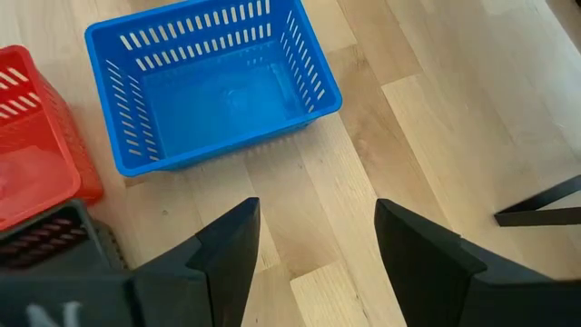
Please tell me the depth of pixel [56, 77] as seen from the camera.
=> Approximately 9.8 inches.
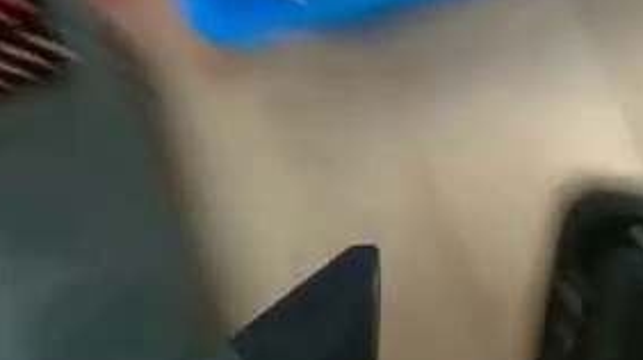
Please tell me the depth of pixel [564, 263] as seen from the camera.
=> Approximately 6.8 inches.
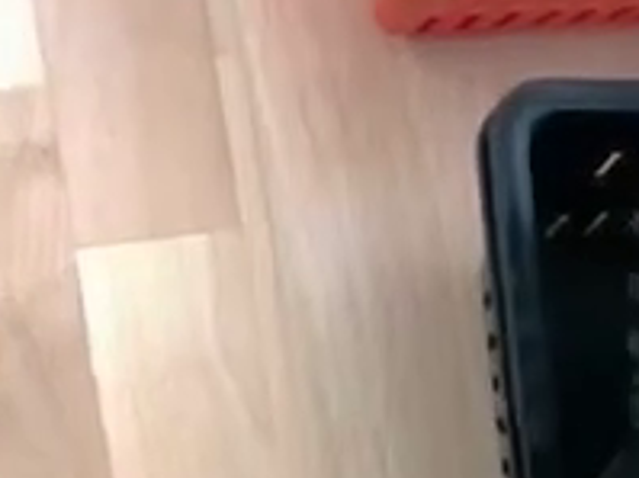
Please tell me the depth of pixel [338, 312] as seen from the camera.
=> Approximately 12.9 inches.
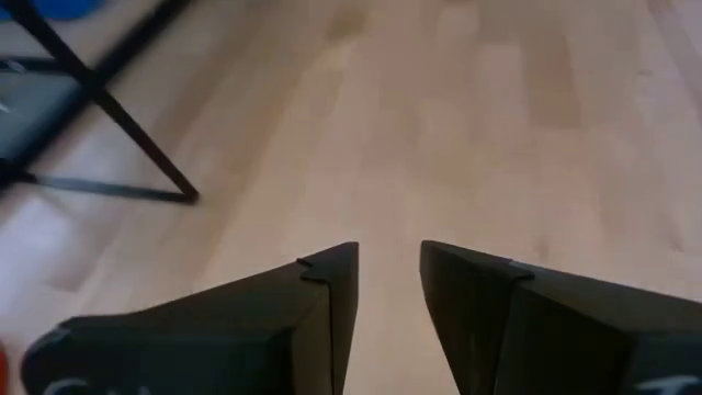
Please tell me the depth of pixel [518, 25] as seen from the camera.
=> Approximately 18.5 inches.
